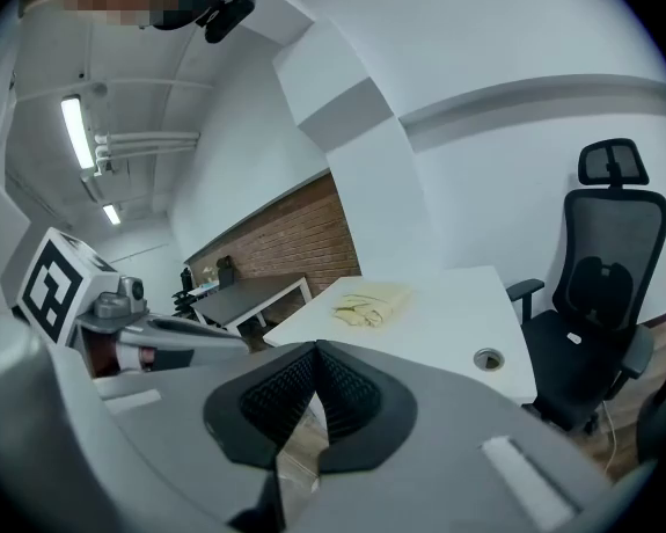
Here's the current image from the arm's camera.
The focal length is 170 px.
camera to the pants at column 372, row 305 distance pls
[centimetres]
62.8 cm
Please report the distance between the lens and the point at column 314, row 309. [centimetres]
77.5 cm
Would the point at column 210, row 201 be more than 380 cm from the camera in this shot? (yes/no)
no
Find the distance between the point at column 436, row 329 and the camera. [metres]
0.437 m
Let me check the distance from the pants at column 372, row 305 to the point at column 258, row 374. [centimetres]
59.4 cm
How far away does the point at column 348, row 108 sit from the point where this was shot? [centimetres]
59.5 cm
